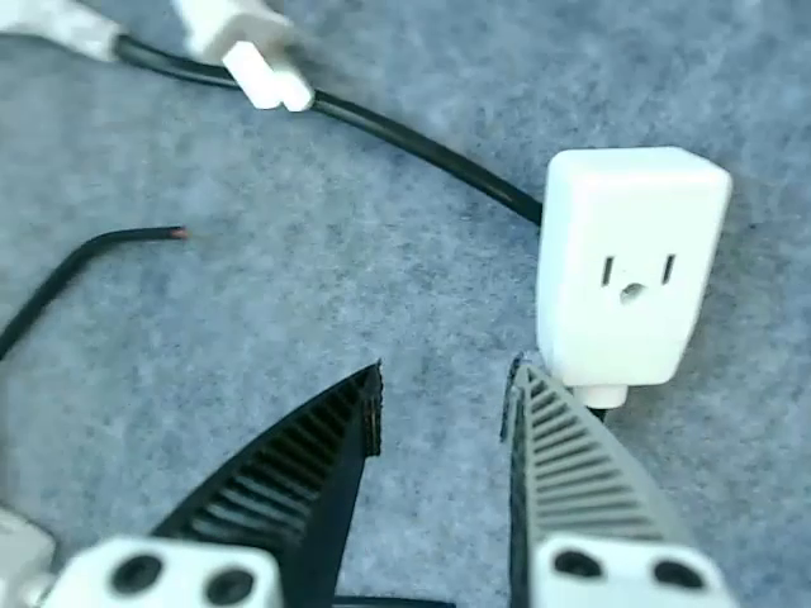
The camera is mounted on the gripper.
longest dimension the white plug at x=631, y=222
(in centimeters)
Approximately 5.7 cm.
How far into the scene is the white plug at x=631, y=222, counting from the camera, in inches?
Approximately 4.3 in.
